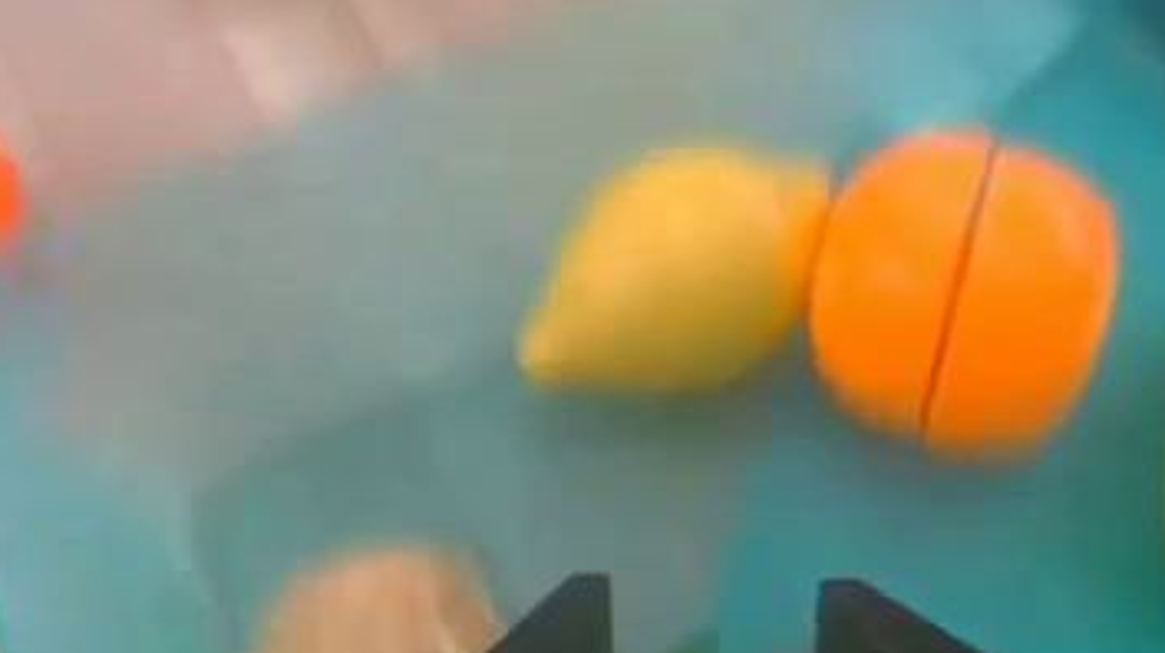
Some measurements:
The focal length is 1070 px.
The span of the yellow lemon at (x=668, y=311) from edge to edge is 4.3 centimetres.
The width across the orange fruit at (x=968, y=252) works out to 4.8 centimetres.
